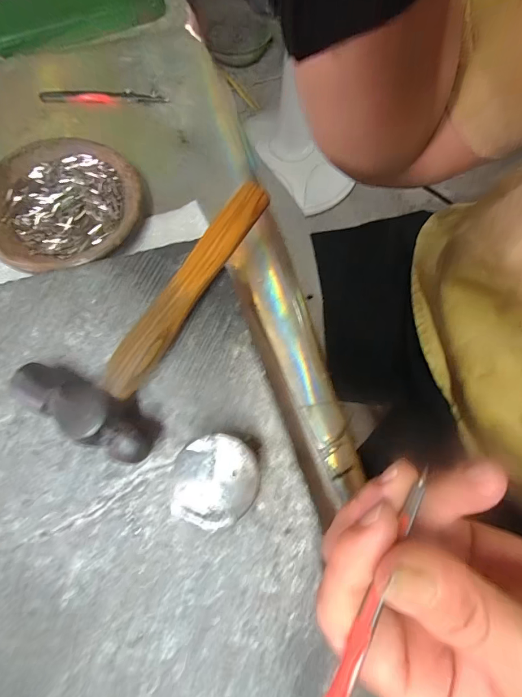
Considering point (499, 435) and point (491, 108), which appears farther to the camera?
point (499, 435)

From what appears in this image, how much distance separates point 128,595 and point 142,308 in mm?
127

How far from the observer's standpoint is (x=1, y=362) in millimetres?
162

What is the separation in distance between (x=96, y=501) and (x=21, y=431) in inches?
1.88

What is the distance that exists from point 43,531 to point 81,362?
7.4 cm

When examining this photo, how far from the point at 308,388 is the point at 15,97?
0.35m

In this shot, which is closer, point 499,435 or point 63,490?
point 63,490

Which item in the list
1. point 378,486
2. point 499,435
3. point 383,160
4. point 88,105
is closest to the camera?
point 378,486

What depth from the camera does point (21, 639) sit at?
0.426 ft

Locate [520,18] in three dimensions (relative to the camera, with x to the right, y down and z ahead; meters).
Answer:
(0.121, -0.153, 0.157)

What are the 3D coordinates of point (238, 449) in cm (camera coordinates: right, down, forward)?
(-0.9, 4.1, 13.7)

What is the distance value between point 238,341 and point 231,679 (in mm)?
138

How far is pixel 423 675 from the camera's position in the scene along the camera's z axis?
0.339 feet

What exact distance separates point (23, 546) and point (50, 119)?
0.32 meters

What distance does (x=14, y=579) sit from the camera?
13.6cm

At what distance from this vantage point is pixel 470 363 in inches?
10.17

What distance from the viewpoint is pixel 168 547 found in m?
0.14

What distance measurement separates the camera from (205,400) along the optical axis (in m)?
0.16

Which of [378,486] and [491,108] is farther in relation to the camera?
[491,108]

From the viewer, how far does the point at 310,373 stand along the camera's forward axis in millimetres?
230

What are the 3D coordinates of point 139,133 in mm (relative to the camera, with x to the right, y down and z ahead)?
(-102, -180, 282)

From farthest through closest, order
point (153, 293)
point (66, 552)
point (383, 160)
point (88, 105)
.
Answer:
1. point (88, 105)
2. point (383, 160)
3. point (153, 293)
4. point (66, 552)

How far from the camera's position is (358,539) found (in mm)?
106
